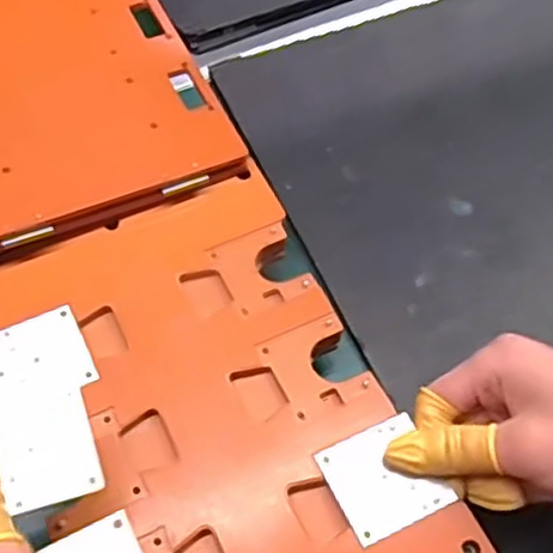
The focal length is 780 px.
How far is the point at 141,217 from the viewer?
407 millimetres

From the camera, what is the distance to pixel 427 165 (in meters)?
0.468

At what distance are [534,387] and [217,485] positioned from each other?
0.141m

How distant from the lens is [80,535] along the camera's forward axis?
27.8 cm

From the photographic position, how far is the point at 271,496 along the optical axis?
0.334 meters

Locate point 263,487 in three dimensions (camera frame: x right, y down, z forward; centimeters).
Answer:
(-0.5, 9.2, 33.6)

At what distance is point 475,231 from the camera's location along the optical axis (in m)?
0.447

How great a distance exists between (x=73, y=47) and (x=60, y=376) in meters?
0.196

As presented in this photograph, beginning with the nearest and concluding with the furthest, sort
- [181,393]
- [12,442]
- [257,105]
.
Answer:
[12,442] < [181,393] < [257,105]

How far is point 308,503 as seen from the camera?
0.333 metres

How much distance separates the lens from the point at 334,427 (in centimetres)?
35.1

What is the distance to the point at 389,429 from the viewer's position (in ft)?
1.146

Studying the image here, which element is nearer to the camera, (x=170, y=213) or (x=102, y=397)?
(x=102, y=397)

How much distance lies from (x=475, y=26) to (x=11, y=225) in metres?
0.335

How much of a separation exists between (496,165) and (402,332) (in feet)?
0.420

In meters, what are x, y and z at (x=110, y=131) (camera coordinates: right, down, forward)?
(-0.088, -0.077, 0.414)

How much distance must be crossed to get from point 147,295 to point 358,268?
11.8 centimetres

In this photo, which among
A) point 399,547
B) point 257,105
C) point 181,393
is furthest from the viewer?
point 257,105

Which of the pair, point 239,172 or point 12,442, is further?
point 239,172

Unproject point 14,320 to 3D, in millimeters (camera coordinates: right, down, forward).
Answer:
(-127, 21, 375)

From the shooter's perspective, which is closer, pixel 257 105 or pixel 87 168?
pixel 87 168

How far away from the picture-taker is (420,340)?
409mm

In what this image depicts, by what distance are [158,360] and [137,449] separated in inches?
1.73
